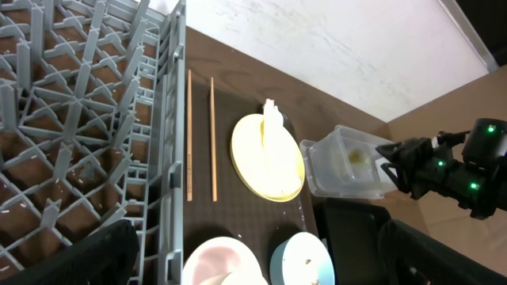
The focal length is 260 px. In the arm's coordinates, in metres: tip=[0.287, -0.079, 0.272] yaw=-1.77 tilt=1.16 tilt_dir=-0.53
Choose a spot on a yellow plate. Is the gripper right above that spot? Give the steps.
Yellow plate: at (247, 150)
Going straight down, the gripper lands at: (98, 284)
Gap right in the picture ≈ 0.182 m
Gap up in the picture ≈ 0.239 m
Picture right, in the arm's axes = (cos(yaw), sin(yaw)) = (cos(-1.77), sin(-1.77)) = (-0.198, -0.980)
Picture up, in the arm's axes = (-sin(yaw), cos(yaw)) = (0.980, -0.198)
Move = gap right · picture right + gap up · picture up = 0.182 · (-0.198, -0.980) + 0.239 · (0.980, -0.198) = (0.198, -0.226) m
Target = tip + move = (0.287, -0.079) + (0.198, -0.226) = (0.485, -0.305) m
Distance to move = √(0.198² + (-0.226)²) = 0.300 m
Lined up (within 0.02 m)? 0.300 ≥ 0.02, so no
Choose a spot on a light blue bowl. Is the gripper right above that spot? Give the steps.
Light blue bowl: at (302, 264)
Going straight down, the gripper lands at: (98, 284)
Gap right in the picture ≈ 0.310 m
Gap up in the picture ≈ 0.051 m
Picture right, in the arm's axes = (cos(yaw), sin(yaw)) = (cos(-1.77), sin(-1.77)) = (-0.198, -0.980)
Picture up, in the arm's axes = (-sin(yaw), cos(yaw)) = (0.980, -0.198)
Move = gap right · picture right + gap up · picture up = 0.310 · (-0.198, -0.980) + 0.051 · (0.980, -0.198) = (-0.011, -0.314) m
Target = tip + move = (0.287, -0.079) + (-0.011, -0.314) = (0.276, -0.393) m
Distance to move = √((-0.011)² + (-0.314)²) = 0.314 m
Lined up (within 0.02 m)? 0.314 ≥ 0.02, so no
